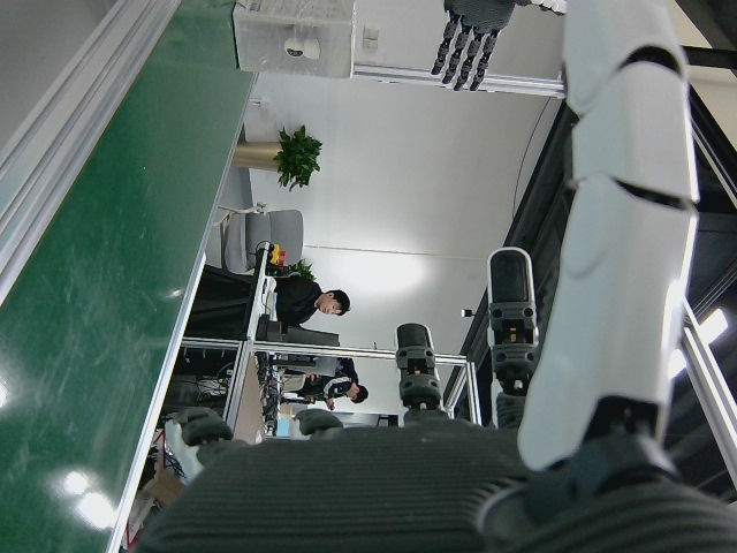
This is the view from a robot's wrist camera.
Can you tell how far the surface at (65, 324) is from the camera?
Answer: 0.376 m
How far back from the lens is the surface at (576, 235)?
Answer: 0.107 m
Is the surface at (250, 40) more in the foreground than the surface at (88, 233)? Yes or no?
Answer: no
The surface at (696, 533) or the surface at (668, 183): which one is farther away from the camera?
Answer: the surface at (668, 183)
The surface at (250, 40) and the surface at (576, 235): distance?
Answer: 0.816 m
